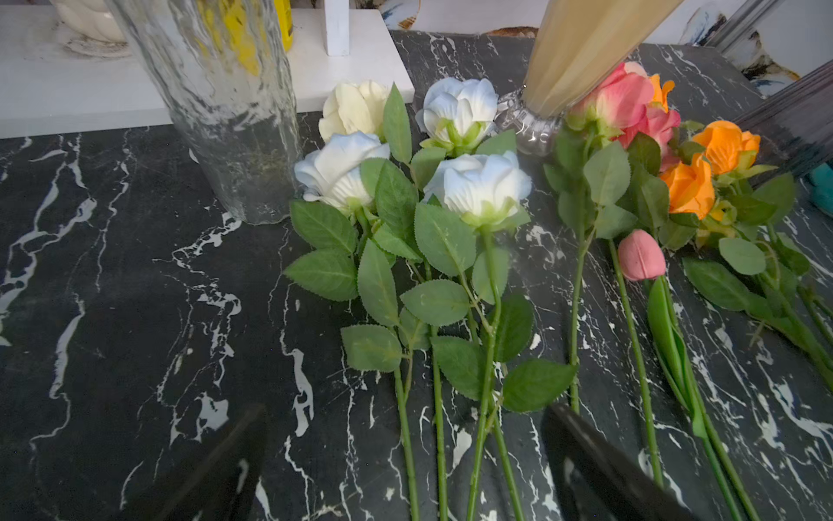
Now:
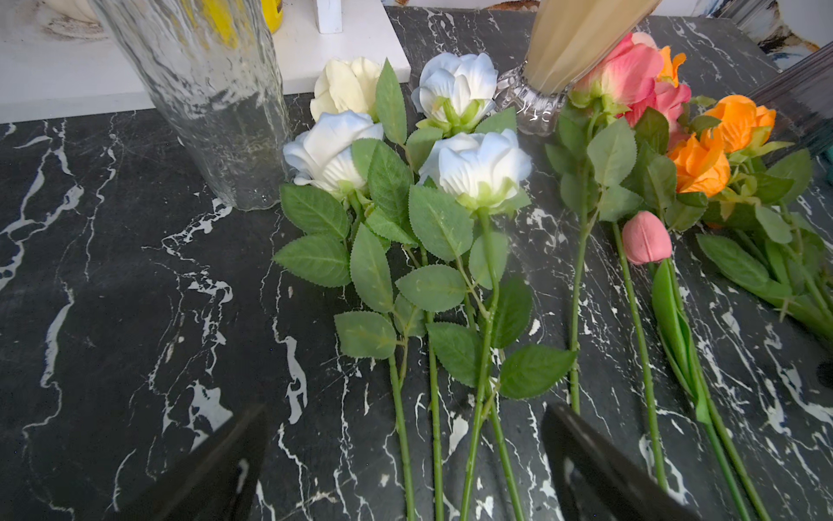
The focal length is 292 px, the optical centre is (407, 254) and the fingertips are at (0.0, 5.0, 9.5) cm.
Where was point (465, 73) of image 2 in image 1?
[468, 97]
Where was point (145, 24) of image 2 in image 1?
[174, 52]
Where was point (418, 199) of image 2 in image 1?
[423, 216]
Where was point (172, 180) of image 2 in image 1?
[183, 194]
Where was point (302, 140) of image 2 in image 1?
[313, 158]
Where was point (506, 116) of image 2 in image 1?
[506, 137]
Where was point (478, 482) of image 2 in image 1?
[481, 496]
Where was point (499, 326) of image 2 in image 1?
[501, 340]
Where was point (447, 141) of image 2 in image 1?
[451, 162]
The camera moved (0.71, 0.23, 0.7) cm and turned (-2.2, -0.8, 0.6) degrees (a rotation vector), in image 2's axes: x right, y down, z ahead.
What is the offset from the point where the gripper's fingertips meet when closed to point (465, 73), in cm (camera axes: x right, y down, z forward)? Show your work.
In image 1: (468, 97)
Lens distortion: small
Without the rotation = (468, 97) rotated by (2.2, 0.8, -0.6) degrees = (472, 81)
Parallax in y = 81 − 73 = 8 px, too small to triangulate
Depth by eye ≈ 25.6 cm
Right of the camera ≈ 5.1 cm
Down from the camera ≈ -14.9 cm
From the fingertips = (right, down, depth) − fingertips = (5.1, -14.9, 25.6) − (0.0, 5.0, 9.5) = (5.1, -19.9, 16.1) cm
Is that point where the fingertips would close? no
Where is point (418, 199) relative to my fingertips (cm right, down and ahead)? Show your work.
In image 1: (423, 216)
Lens distortion: small
Without the rotation = (423, 216) rotated by (2.2, 0.8, -0.6) degrees = (427, 204)
Parallax in x = 427 − 418 = 9 px, too small to triangulate
Depth by eye ≈ 21.2 cm
Right of the camera ≈ 0.7 cm
Down from the camera ≈ -3.7 cm
From the fingertips = (right, down, depth) − fingertips = (0.7, -3.7, 21.2) − (0.0, 5.0, 9.5) = (0.7, -8.7, 11.7) cm
Is that point where the fingertips would close? no
